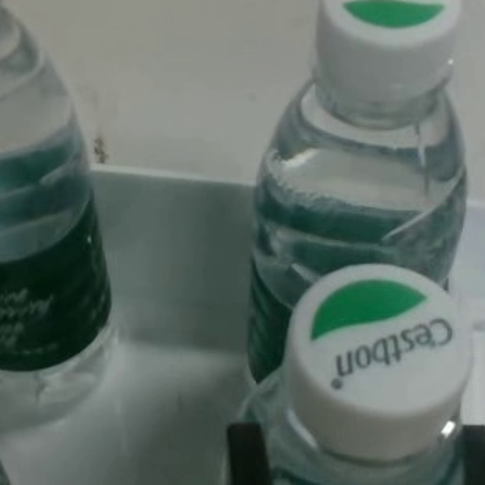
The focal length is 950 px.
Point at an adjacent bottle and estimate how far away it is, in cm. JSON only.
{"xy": [360, 178], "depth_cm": 24.2}
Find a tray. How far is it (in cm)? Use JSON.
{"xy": [148, 435], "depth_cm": 36.1}
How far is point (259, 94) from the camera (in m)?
0.471
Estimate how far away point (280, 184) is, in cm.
25.5
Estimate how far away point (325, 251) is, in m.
0.256
